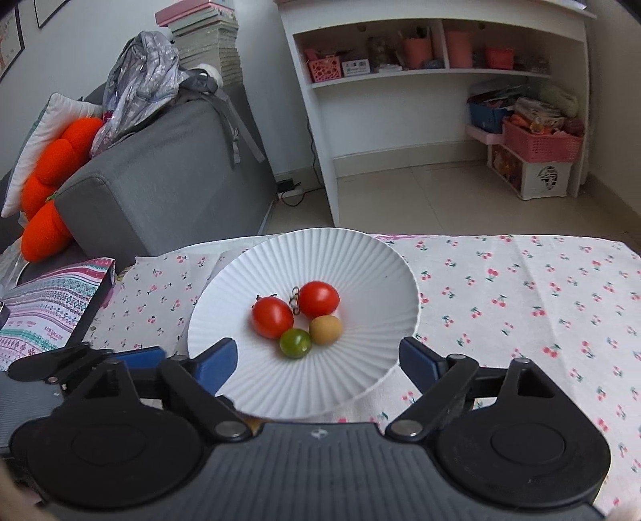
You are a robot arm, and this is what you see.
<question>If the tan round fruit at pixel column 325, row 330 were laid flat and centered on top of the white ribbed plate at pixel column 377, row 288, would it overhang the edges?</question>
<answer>no</answer>
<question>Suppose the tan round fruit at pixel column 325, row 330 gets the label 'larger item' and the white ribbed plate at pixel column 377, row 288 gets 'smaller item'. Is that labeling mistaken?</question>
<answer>yes</answer>
